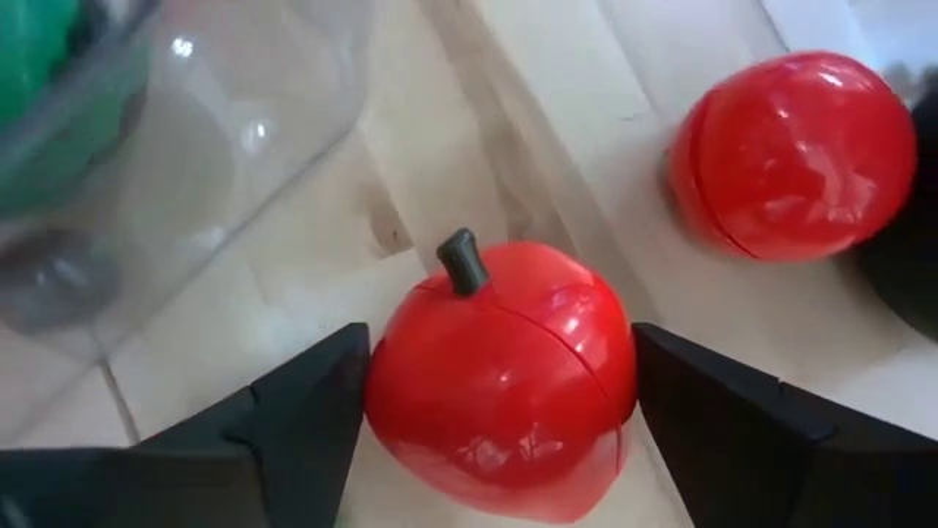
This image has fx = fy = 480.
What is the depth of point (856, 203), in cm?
11.4
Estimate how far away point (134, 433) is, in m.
0.123
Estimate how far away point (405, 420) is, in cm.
8.8
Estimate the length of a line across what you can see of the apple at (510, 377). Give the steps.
True span ≈ 5.3 cm
Endpoints: (376, 349), (635, 403)
Span in pixels = √((635 - 376)² + (403 - 349)²) = 265 px
